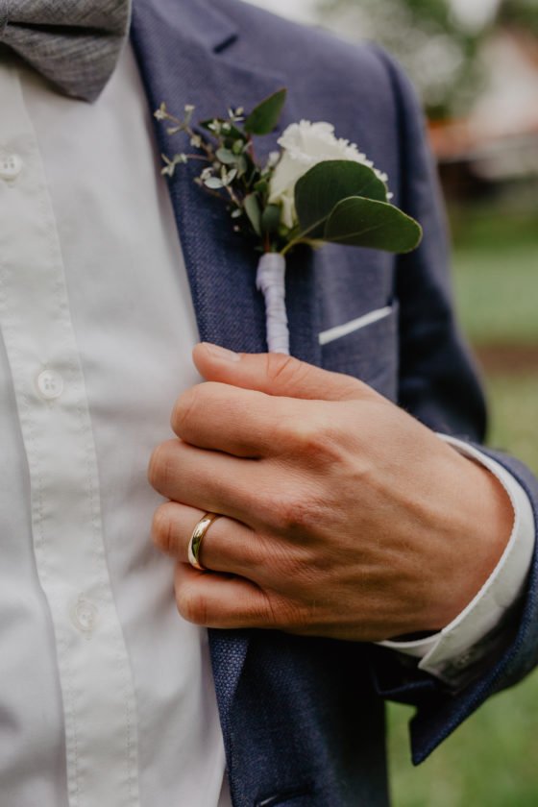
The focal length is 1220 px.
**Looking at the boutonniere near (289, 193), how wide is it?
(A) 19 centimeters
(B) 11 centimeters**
(B) 11 centimeters

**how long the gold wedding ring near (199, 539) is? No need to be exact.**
2 centimeters

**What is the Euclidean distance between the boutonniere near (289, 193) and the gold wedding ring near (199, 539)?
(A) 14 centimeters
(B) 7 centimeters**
(A) 14 centimeters

